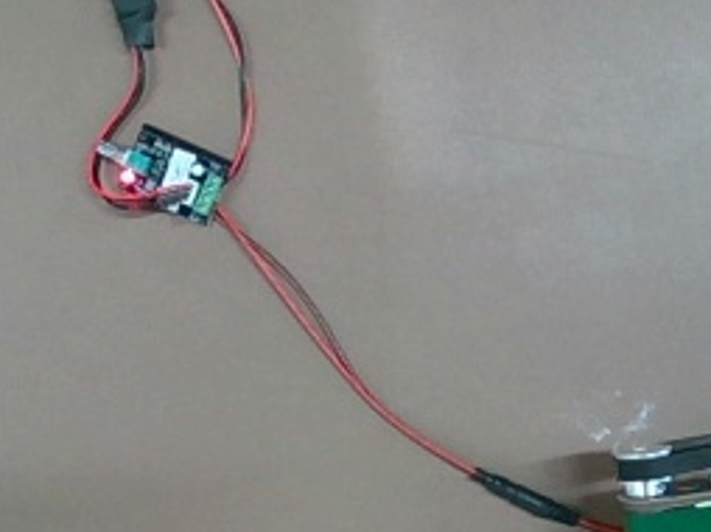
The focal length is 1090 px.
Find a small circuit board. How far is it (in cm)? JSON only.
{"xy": [169, 166], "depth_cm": 54.2}
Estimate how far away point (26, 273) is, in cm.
55.8
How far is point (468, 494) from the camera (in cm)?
57.1
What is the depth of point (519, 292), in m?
0.561
